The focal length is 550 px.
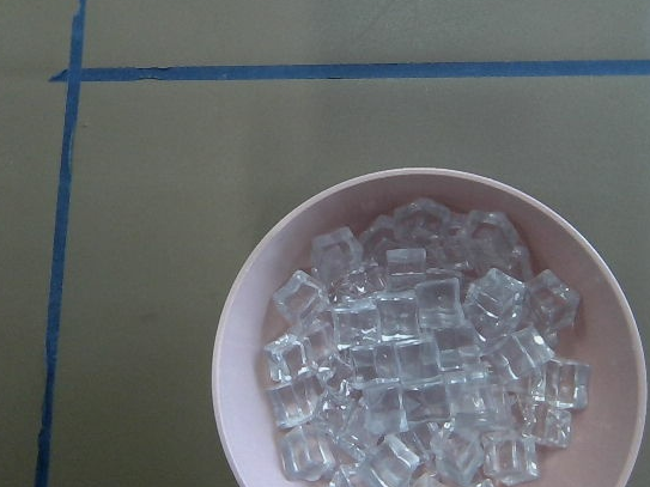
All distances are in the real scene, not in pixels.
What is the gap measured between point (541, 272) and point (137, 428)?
283 millimetres

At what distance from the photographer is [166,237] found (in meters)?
0.388

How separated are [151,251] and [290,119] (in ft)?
0.441

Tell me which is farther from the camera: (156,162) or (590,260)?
(156,162)

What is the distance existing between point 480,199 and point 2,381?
35.2cm

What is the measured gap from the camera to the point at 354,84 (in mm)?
374

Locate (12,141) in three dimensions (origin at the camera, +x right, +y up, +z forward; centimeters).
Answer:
(-23.0, 7.5, 40.9)

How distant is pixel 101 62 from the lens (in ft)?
1.319

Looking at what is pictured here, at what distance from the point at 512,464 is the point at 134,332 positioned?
10.09 inches

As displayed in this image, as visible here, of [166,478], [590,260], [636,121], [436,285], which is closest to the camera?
[590,260]

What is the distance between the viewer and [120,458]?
0.384 m

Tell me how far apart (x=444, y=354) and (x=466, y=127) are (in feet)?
0.501

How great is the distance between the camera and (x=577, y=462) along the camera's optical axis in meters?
0.283

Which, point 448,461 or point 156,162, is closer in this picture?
point 448,461

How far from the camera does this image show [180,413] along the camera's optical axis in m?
0.380

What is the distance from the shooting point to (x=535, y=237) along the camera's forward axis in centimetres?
28.8

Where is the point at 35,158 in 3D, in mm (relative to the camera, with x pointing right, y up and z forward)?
(-212, 62, 406)

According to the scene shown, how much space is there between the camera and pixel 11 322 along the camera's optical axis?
1.316 feet

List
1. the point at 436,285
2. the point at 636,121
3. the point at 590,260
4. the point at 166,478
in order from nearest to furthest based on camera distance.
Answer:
1. the point at 590,260
2. the point at 436,285
3. the point at 636,121
4. the point at 166,478

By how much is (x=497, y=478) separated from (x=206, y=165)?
0.877ft

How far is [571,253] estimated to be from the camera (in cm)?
26.9

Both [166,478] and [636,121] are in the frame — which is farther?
[166,478]

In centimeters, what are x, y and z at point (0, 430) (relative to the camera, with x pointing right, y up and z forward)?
(-23.0, -13.2, 39.7)
